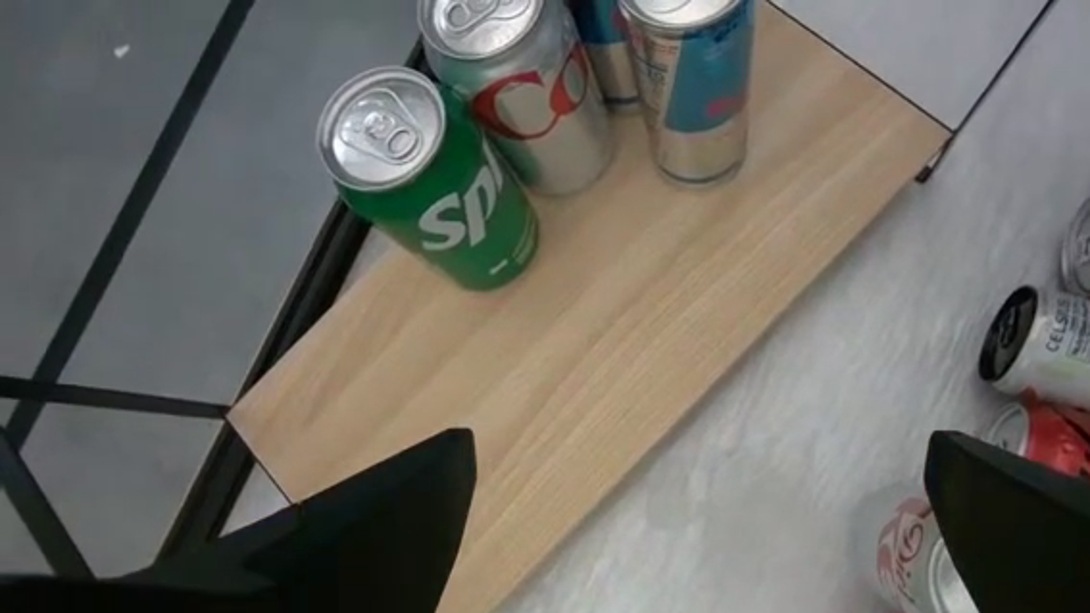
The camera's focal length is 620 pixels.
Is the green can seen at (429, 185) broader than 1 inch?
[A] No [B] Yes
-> [B]
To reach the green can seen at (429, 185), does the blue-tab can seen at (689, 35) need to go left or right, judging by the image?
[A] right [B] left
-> [B]
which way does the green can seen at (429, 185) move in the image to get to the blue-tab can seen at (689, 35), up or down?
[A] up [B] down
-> [A]
